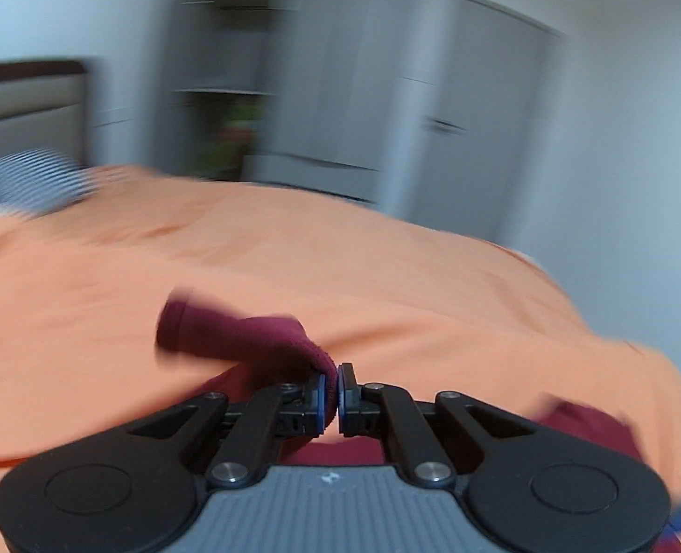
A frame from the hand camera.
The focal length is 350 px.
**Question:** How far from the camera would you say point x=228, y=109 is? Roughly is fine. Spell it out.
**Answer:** two hundred eighty centimetres

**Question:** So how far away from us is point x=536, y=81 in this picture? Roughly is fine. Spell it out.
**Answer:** one hundred ninety-nine centimetres

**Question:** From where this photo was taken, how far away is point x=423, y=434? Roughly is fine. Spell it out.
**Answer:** seven centimetres

